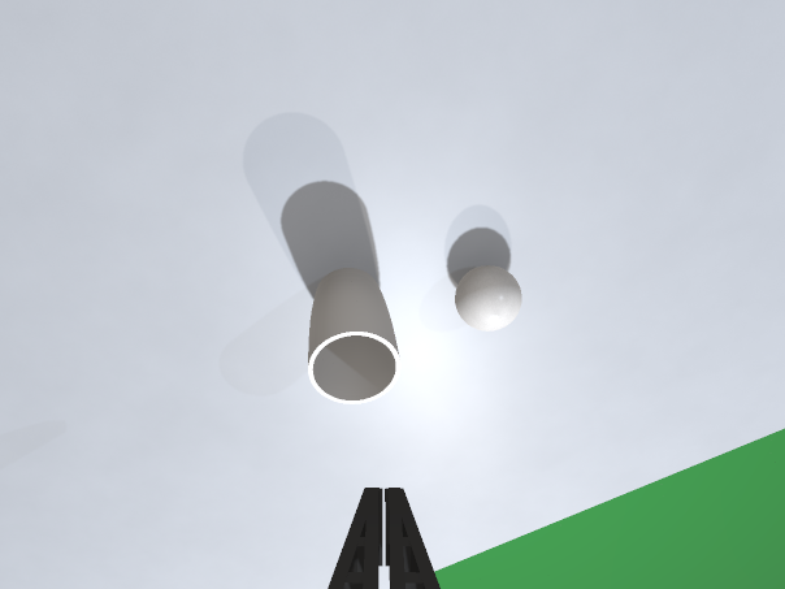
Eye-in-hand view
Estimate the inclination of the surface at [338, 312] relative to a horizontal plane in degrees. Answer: 89
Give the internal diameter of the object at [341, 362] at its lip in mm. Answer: 44
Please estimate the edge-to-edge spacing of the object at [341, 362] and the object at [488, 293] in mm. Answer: 42
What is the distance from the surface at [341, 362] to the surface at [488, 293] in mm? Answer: 95
